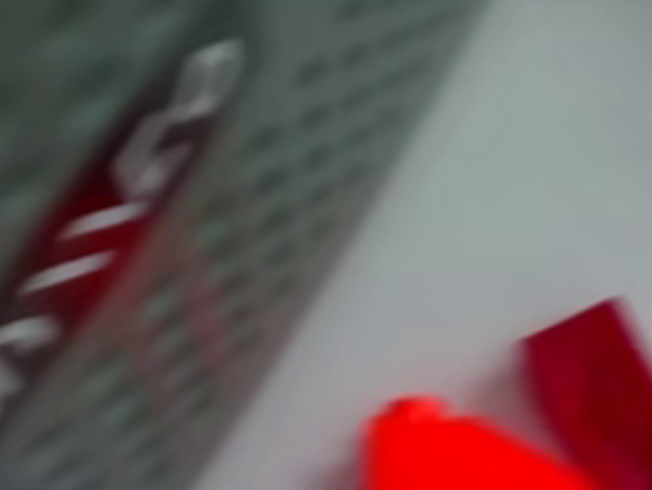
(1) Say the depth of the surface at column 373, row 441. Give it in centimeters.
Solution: 21.4 cm
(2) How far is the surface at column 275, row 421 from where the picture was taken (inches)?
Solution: 9.0 in
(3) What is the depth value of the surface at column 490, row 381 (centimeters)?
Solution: 23.0 cm
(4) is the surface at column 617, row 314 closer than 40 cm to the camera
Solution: yes
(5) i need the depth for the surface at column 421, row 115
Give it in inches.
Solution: 9.2 in
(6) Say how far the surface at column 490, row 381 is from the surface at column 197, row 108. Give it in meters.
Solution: 0.107 m
